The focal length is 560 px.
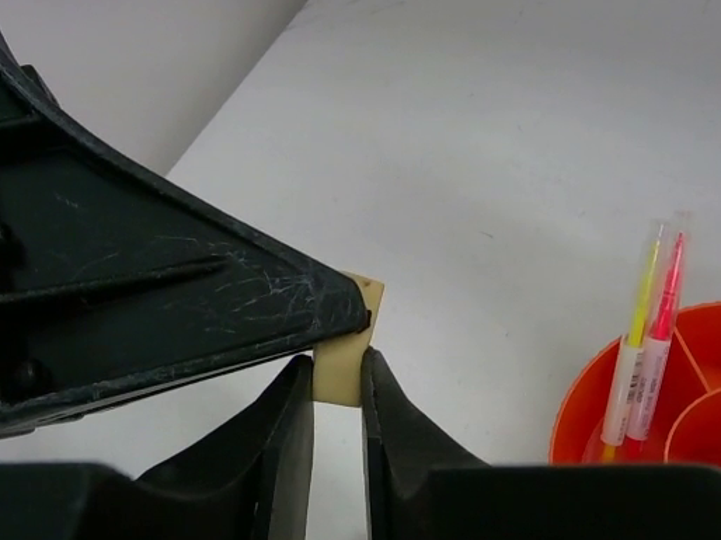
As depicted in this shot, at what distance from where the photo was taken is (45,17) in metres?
0.531

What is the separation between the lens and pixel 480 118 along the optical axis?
18.33 inches

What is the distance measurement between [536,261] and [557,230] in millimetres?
27

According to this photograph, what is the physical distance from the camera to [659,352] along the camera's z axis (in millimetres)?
228

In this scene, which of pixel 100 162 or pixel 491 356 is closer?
pixel 100 162

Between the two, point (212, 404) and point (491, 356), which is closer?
point (491, 356)

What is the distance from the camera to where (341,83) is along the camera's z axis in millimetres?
571

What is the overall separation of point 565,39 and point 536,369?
28.7cm

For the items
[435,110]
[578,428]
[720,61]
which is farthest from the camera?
[435,110]

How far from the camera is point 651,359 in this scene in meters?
0.230

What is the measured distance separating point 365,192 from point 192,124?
0.290m

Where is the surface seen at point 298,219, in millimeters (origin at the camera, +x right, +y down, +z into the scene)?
(-57, -46, 507)

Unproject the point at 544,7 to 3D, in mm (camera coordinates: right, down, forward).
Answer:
(162, -230, 493)

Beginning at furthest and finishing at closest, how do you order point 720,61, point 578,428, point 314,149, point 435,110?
point 314,149 → point 435,110 → point 720,61 → point 578,428

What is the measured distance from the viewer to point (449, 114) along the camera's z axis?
0.483 m

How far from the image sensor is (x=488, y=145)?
1.469 ft

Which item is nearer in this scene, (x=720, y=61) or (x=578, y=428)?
(x=578, y=428)

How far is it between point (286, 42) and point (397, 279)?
0.374 m

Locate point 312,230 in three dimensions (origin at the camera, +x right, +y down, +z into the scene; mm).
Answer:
(-43, -34, 491)

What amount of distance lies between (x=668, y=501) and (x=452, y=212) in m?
0.408

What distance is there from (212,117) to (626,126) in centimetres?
46.9

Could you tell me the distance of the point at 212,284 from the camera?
124 mm

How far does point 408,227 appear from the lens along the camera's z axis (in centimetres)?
44.4
